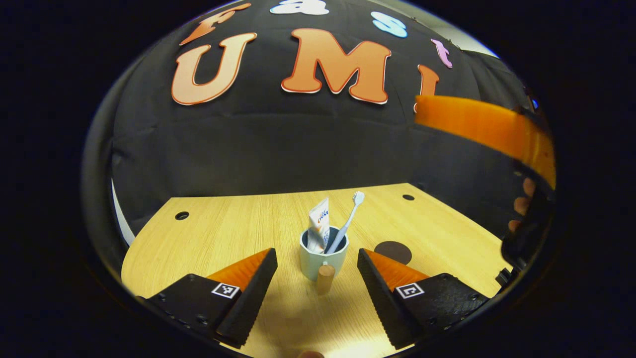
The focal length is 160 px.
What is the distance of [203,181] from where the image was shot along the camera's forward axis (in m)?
0.49

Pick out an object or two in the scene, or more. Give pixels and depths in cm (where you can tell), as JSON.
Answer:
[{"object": "white toothbrush", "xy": [348, 219]}, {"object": "pale wooden desktop", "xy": [223, 233], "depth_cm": 36.6}, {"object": "flat dark brown round coaster", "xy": [392, 252], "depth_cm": 32.7}, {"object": "white toothpaste tube", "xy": [318, 224], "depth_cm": 21.6}, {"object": "pale green ceramic cup", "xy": [323, 256], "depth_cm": 21.1}]

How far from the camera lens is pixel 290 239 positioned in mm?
382

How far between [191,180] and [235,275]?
578 mm

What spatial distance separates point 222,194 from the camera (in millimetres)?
539

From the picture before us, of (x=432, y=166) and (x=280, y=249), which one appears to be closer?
(x=280, y=249)

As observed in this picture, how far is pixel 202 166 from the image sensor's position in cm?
45.9

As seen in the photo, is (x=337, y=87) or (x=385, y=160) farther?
(x=385, y=160)

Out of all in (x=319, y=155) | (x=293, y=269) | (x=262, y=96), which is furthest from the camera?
(x=319, y=155)

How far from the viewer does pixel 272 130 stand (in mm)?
472

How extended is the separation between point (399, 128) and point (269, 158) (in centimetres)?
54.3

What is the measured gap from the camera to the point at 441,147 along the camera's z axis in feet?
2.30

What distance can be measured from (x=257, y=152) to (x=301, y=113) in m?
0.21

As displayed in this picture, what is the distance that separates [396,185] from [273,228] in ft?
2.05

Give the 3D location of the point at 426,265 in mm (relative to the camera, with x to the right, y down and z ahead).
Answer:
(274, 237, 274)

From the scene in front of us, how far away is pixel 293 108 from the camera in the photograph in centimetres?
45.1

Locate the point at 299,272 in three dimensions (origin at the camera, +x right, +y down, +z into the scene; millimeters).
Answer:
(-37, 214, 282)

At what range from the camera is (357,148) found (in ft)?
1.92
